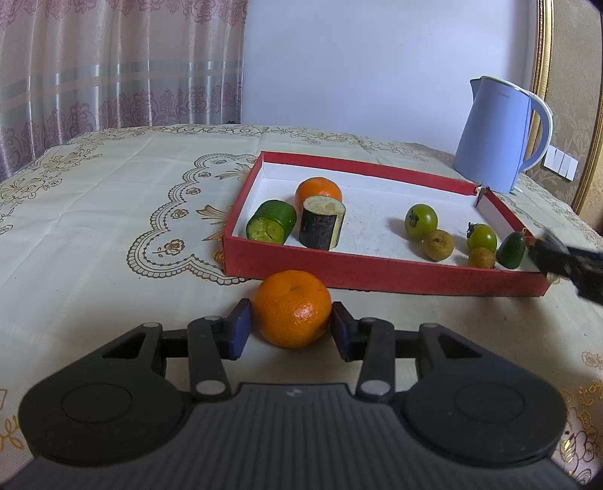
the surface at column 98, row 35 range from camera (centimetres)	49.1
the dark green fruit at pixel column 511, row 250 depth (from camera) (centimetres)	22.9
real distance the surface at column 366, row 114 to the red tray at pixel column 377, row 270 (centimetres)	107.2
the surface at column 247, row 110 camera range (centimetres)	123.6
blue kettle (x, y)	column 498, row 140
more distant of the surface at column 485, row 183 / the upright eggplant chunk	surface at column 485, row 183
